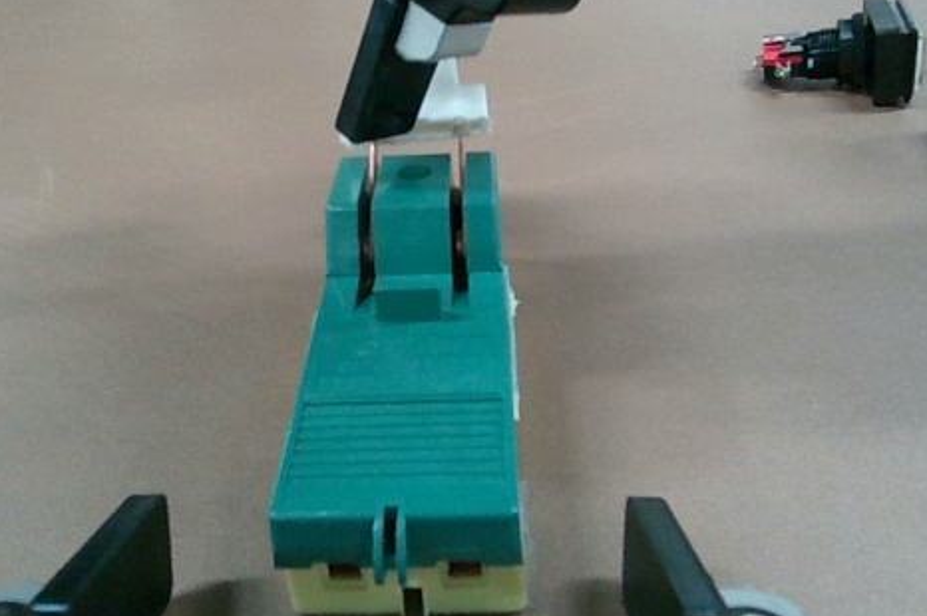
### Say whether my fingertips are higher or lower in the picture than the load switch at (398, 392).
Lower.

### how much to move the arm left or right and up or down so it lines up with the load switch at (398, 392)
Right 2 millimeters, up 36 millimeters.

